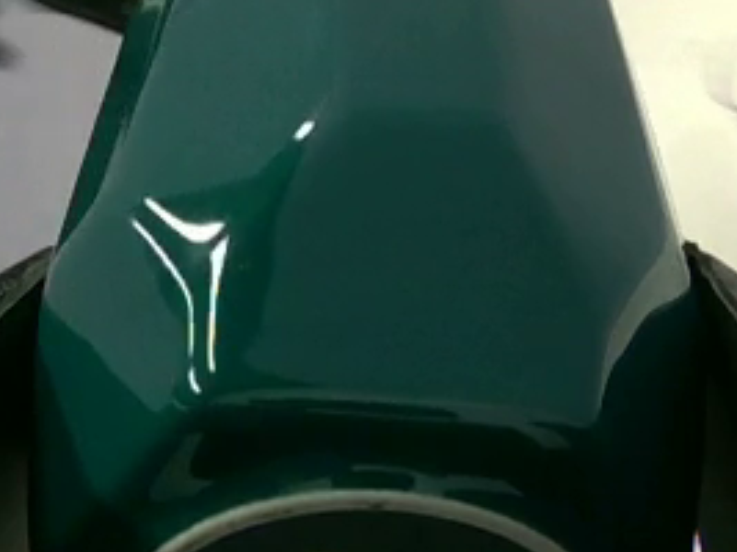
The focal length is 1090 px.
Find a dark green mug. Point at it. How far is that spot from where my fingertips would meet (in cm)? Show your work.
Where the fingertips would meet: at (374, 275), depth ~ 14.9 cm
Dark green mug: at (371, 379), depth ~ 9.9 cm
Forward = object depth - fingertip depth = 9.9 - 14.9 = -5.0 cm
Right of the fingertips ~ 0.1 cm
Down from the fingertips ~ 0.3 cm
Total distance = sqrt(forward**2 + right**2 + down**2) = sqrt((-5.0)**2 + 0.1**2 + 0.3**2) = 5.0 cm
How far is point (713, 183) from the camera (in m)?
0.607
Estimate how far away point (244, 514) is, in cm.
9.8
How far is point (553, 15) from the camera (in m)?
0.146
